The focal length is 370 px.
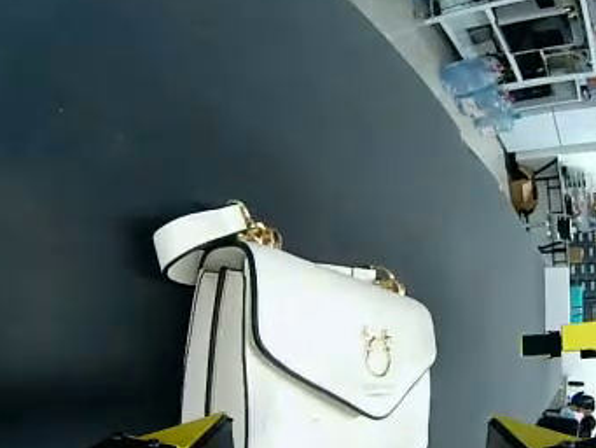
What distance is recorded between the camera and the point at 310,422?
0.172 meters

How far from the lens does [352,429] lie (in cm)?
19.5

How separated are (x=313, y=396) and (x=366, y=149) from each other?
24.9 centimetres

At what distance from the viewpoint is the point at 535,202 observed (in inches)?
175.68

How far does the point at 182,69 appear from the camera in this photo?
0.710 ft

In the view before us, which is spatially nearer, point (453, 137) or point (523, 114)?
point (453, 137)

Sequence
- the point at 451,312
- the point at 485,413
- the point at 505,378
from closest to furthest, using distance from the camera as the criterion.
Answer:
the point at 451,312 → the point at 485,413 → the point at 505,378

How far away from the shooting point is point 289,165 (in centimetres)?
27.5

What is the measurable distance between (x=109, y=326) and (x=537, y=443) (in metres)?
0.183

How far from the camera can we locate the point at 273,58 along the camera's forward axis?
278 millimetres

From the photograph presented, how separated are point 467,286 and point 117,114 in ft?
1.697

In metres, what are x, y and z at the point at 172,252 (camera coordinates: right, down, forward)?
(-0.061, 0.012, 0.172)

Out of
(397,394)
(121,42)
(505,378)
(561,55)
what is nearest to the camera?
(121,42)

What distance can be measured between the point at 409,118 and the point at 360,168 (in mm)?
152

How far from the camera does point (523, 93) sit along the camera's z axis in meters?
3.529

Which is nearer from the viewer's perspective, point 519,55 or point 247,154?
point 247,154

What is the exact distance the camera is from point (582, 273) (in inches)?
153.99

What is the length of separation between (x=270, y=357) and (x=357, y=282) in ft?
0.311

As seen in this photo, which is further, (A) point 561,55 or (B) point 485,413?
(A) point 561,55

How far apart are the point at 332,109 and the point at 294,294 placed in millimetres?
202

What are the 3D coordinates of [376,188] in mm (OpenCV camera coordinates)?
(77, -37, 361)

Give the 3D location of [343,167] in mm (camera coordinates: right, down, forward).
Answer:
(39, -51, 325)

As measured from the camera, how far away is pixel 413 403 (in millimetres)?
254
